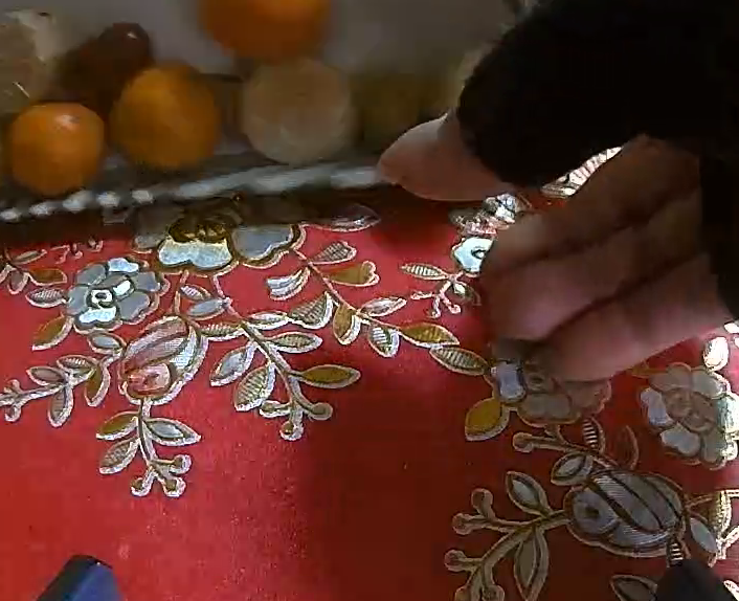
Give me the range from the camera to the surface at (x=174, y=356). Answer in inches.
Roughly 5.8 inches

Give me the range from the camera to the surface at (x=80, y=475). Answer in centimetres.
Roughly 12.5 centimetres

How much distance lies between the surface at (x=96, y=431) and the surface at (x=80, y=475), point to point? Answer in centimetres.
Roughly 1.1 centimetres

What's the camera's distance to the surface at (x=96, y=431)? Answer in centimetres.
Roughly 13.2 centimetres

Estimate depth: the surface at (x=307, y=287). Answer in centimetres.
Roughly 16.0 centimetres

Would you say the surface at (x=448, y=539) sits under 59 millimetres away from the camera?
No

